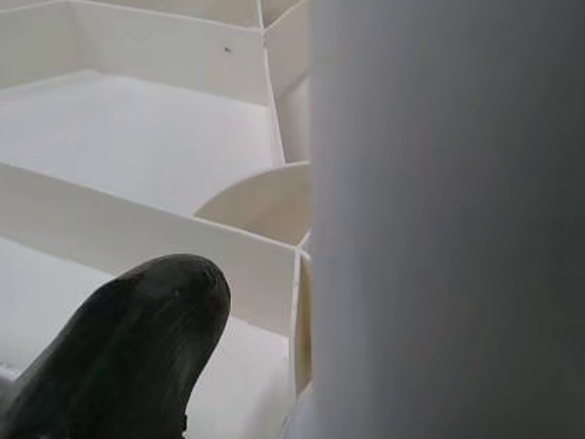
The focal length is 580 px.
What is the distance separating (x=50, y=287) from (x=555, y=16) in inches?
6.46

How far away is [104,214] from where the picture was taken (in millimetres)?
160

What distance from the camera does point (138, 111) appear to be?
0.256 meters

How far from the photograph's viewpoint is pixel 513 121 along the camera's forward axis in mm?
46

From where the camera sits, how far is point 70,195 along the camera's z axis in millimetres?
160

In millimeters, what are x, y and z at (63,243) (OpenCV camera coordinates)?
(-67, 7, 175)

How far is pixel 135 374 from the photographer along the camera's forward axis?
6.6 cm

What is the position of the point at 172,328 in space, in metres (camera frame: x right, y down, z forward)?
(-0.015, 0.014, 0.075)

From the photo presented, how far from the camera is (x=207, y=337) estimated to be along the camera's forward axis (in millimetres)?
82

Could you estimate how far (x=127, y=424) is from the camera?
0.062 meters

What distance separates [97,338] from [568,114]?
0.180 ft

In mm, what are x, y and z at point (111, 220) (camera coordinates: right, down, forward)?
(-49, 0, 160)

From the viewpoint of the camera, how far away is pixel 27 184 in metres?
0.165

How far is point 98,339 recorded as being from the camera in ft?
0.221
